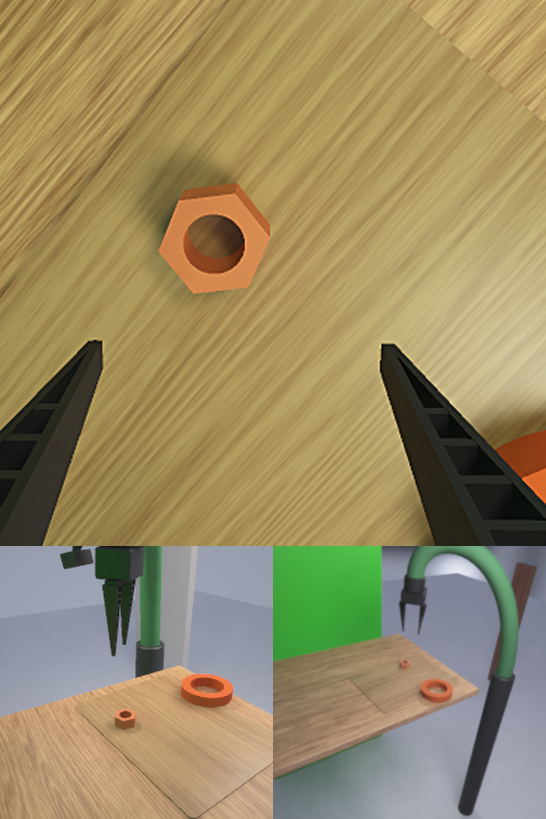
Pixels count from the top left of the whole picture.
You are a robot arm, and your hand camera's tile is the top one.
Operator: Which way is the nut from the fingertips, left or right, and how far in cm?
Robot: Left: 1.4 centimeters
